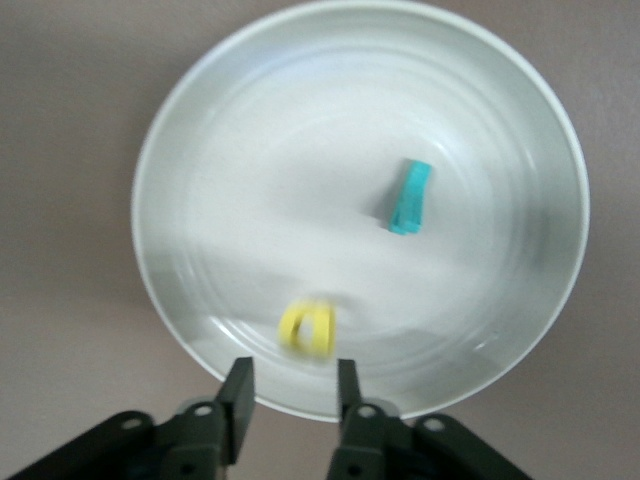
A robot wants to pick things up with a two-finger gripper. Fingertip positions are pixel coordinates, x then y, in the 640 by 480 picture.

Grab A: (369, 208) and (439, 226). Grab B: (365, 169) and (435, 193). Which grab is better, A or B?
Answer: A

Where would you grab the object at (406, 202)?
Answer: [[350, 194], [464, 214]]

